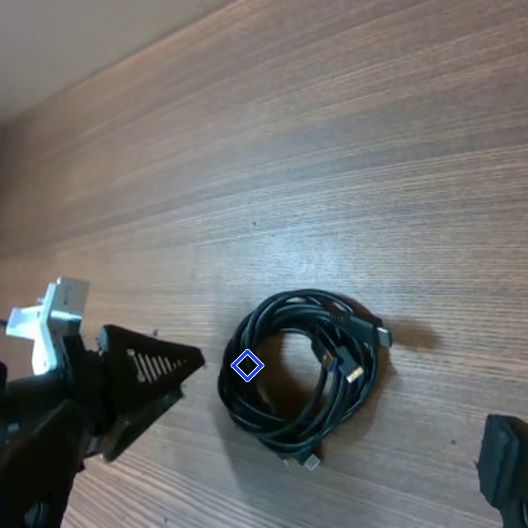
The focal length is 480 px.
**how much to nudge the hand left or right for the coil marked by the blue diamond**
left: 0.033 metres

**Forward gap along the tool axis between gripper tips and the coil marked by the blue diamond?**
approx. 0.247 metres

